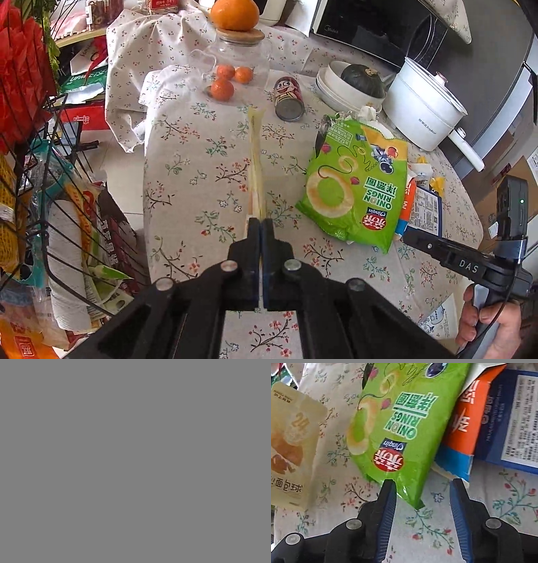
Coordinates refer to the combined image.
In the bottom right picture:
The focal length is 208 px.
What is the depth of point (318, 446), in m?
0.28
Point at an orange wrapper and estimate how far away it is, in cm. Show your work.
Position in the image: (461, 427)
Opposite edges: (450, 472), (484, 372)
Size in the image = sqrt((484 - 450)^2 + (472 - 372)^2) = 106 px
Actual size ≈ 8.1 cm
Depth = focal length * actual size / size in the image = 208 * 8.1 / 106 = 15.9 cm
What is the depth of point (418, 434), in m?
0.16
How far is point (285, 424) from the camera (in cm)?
21.7
